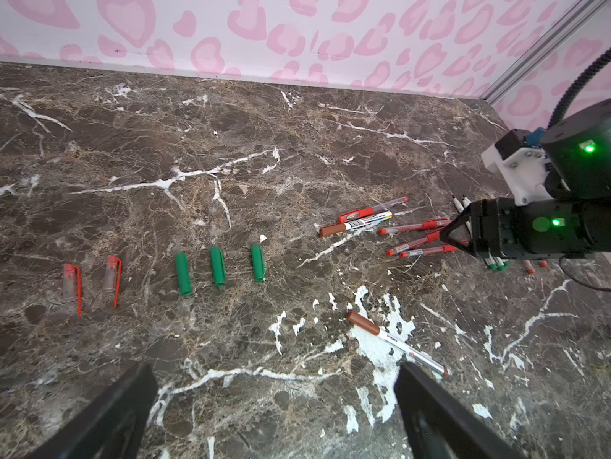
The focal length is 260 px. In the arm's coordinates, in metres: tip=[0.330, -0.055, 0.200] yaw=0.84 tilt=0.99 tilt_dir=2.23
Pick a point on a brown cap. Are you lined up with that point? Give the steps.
Brown cap: pixel (357, 319)
Going straight down, the gripper lands at: (218, 380)
Error right in the image: about 0.160 m
Error up in the image: about 0.060 m
Image right, in the arm's axes = (cos(yaw), sin(yaw)) = (cos(0.84), sin(0.84)) = (0.667, 0.745)
Image up, in the arm's axes = (-sin(yaw), cos(yaw)) = (-0.745, 0.667)
Move = error right * image right + error up * image up = 0.160 * (0.667, 0.745) + 0.060 * (-0.745, 0.667) = (0.062, 0.159) m
Goal = tip + move = (0.330, -0.055) + (0.062, 0.159) = (0.392, 0.104) m
Length of the move = sqrt(0.062^2 + 0.159^2) = 0.171 m
Lined up (within 0.02 m)? 0.171 >= 0.02, so no
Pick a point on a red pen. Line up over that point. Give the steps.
Red pen: pixel (357, 214)
Going straight down, the gripper lands at: (218, 380)
Error right in the image: about 0.185 m
Error up in the image: about 0.205 m
Image right, in the arm's axes = (cos(yaw), sin(yaw)) = (cos(0.84), sin(0.84)) = (0.667, 0.745)
Image up, in the arm's axes = (-sin(yaw), cos(yaw)) = (-0.745, 0.667)
Move = error right * image right + error up * image up = 0.185 * (0.667, 0.745) + 0.205 * (-0.745, 0.667) = (-0.029, 0.275) m
Goal = tip + move = (0.330, -0.055) + (-0.029, 0.275) = (0.301, 0.220) m
Length of the move = sqrt((-0.029)^2 + 0.275^2) = 0.277 m
Lined up before moving (within 0.02 m)? 0.277 >= 0.02, so no
